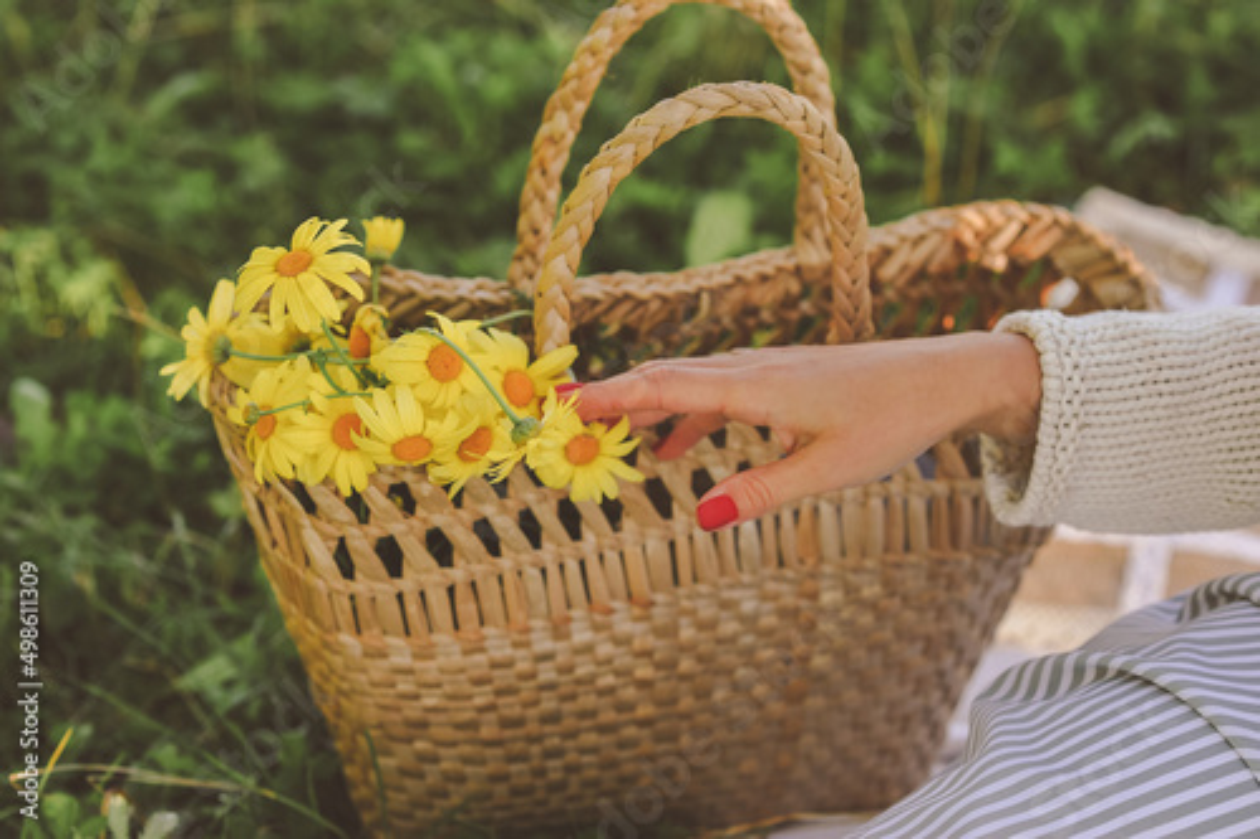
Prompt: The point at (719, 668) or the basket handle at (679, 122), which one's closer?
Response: The basket handle at (679, 122)

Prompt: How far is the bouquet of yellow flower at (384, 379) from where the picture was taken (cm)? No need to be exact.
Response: 71 cm

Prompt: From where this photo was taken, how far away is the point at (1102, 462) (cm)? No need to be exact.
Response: 73 cm

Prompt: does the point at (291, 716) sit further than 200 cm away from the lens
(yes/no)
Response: No

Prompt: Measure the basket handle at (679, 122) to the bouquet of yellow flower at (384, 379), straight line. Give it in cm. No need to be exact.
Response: 16 cm

